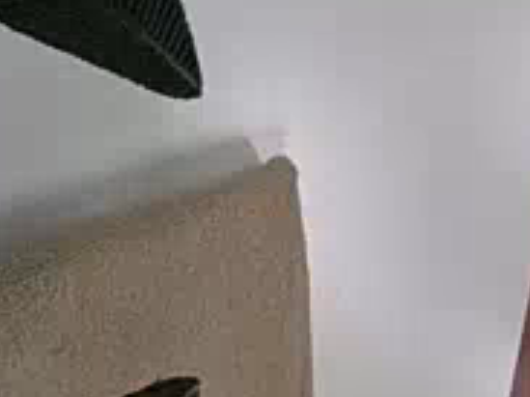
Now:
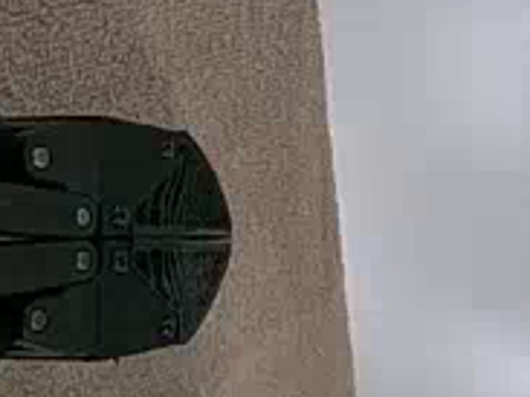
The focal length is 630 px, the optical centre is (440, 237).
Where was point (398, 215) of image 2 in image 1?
[362, 307]
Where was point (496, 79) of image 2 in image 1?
[475, 194]
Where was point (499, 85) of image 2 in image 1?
[477, 198]
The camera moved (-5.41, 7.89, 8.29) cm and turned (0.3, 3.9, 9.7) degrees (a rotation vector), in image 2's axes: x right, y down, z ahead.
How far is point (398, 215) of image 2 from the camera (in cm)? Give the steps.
In image 1: (362, 307)
Lens distortion: small
With the camera's turn undone = (362, 307) rotated by (-0.3, -3.9, -9.7) degrees = (332, 327)
Shift in y = 327 - 215 = 112 px
Pixels from centre = 327 - 237 = 90 px
Depth = (focal length × move down - pixels from centre × move ahead) / shift = (630 × 7.89 - 90 × 8.29) / 112 = (4970.7 - 746.1) / 112 = 4224.6 / 112 = 37.7 cm
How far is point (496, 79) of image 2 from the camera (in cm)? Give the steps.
In image 1: (475, 194)
Lens distortion: small
With the camera's turn undone = (475, 194) rotated by (-0.3, -3.9, -9.7) degrees = (425, 196)
Shift in y = 196 - 79 = 117 px
Pixels from centre = 196 - 237 = -41 px
Depth = (focal length × move down - pixels from centre × move ahead) / shift = (630 × 7.89 - (-41) × 8.29) / 117 = (4970.7 - (-339.89)) / 117 = 5310.59 / 117 = 45.4 cm
